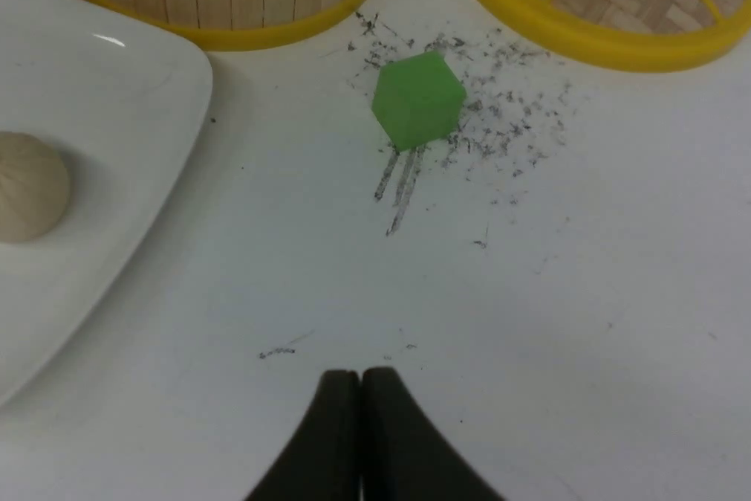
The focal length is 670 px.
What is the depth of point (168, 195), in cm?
31.8
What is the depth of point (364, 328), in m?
0.314
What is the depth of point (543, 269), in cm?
33.9
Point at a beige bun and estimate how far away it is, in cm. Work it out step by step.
Position in the image: (6, 186)
Edges: (7, 131), (7, 243)
Size in the image = 243 - 131 = 112 px
Actual size ~ 4.9 cm
Depth = focal length * actual size / size in the image = 670 * 4.9 / 112 = 29.3 cm
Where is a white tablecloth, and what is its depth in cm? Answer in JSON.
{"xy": [509, 300], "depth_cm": 32.8}
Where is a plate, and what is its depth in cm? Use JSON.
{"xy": [62, 77], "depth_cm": 36.2}
